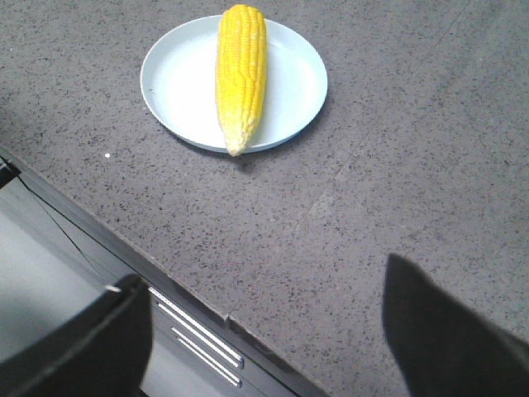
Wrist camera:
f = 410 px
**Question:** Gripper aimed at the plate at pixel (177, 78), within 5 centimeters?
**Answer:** No

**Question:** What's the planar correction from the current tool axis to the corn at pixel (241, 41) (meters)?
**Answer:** The sideways and vertical offset from the gripper's axis to the corn at pixel (241, 41) is 0.024 meters to the left and 0.066 meters up.

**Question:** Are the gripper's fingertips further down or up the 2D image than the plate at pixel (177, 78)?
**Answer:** In the 2D image, the gripper's fingertips appear further down.

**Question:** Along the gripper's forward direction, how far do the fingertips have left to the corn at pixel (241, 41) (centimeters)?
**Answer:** About 30.8 centimeters.

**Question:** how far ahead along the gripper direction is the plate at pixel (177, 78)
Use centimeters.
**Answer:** Still 33.3 centimeters.

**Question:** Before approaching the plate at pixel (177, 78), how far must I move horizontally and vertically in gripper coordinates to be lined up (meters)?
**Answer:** Move 0.092 meters to the left and 0.030 meters up.

